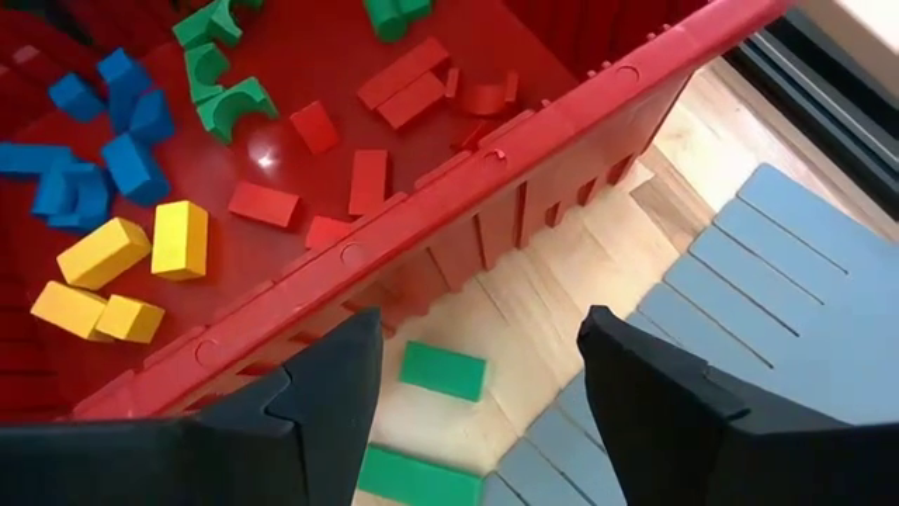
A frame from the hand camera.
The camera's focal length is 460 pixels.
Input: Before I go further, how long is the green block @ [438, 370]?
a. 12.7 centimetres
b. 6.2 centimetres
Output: b. 6.2 centimetres
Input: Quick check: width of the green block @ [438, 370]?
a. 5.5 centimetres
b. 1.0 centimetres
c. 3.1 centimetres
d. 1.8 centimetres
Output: c. 3.1 centimetres
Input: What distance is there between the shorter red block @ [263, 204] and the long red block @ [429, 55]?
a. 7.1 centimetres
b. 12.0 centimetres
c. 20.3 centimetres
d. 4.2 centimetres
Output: c. 20.3 centimetres
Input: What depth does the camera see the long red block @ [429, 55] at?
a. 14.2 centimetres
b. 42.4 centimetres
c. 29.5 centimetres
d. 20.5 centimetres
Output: b. 42.4 centimetres
